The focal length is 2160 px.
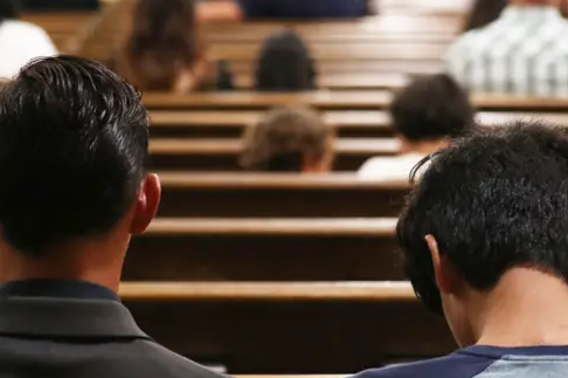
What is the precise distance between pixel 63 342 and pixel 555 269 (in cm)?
54

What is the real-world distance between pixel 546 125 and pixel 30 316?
751 mm

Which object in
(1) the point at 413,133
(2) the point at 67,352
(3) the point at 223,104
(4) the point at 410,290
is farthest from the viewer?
(3) the point at 223,104

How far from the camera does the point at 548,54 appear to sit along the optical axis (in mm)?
7964

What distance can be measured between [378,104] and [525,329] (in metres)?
5.55

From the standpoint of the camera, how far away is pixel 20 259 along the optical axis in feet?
7.17

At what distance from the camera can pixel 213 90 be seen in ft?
29.0

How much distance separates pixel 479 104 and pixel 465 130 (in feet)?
14.7

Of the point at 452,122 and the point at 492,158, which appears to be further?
the point at 452,122

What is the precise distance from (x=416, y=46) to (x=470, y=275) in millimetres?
8071

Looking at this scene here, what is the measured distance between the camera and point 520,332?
2.23 m

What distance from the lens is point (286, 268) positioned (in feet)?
15.6

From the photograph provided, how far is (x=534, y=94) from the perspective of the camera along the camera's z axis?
8140 millimetres

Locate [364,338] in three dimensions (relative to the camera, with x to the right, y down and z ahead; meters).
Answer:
(0.14, 0.27, 3.86)

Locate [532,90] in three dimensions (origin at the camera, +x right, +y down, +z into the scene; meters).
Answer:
(0.94, -0.37, 8.15)

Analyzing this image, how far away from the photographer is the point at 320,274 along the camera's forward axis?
4.76 metres

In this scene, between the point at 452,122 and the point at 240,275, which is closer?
the point at 240,275

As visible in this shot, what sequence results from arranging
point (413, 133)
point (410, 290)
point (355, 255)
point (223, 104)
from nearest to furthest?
point (410, 290)
point (355, 255)
point (413, 133)
point (223, 104)

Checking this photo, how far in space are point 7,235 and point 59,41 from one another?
9.32 meters

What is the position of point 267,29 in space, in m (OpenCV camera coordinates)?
(-0.09, -0.83, 11.22)

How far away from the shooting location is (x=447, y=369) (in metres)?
2.21

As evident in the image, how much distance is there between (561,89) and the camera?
8.08 metres

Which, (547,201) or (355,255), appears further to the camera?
(355,255)
